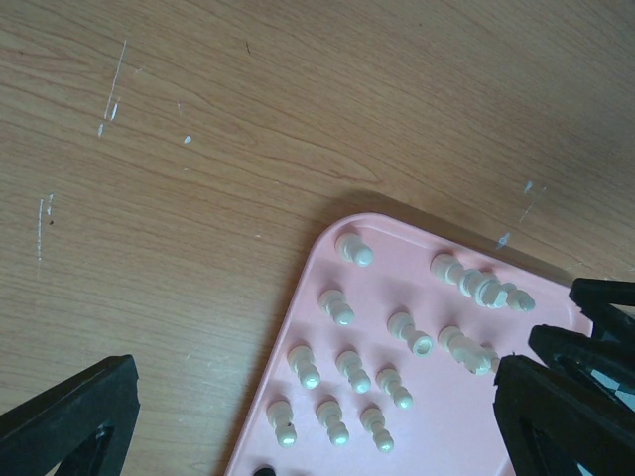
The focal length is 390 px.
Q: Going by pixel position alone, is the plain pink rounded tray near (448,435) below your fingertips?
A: Yes.
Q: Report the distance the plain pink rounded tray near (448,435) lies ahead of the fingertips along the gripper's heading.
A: About 4.8 in, forward only.
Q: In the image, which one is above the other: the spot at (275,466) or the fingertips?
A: The fingertips appear above the spot at (275,466) in the image.
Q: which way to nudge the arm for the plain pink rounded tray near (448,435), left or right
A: Right!
